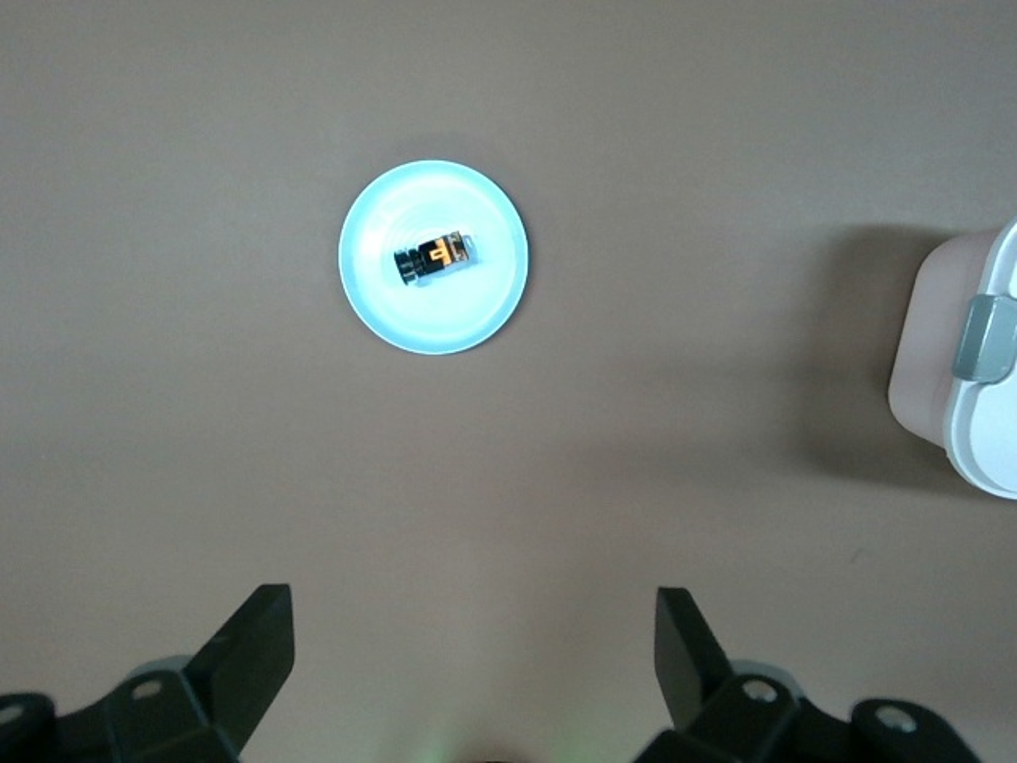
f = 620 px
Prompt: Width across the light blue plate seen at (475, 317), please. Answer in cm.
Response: 18.5 centimeters.

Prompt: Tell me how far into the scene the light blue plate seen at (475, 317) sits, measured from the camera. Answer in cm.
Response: 61.5 centimeters.

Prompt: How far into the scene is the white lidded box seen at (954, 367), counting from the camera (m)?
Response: 0.472 meters.

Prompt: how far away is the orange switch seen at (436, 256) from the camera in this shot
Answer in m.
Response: 0.575 meters.

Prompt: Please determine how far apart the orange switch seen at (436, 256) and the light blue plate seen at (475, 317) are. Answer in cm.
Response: 7.4 centimeters.

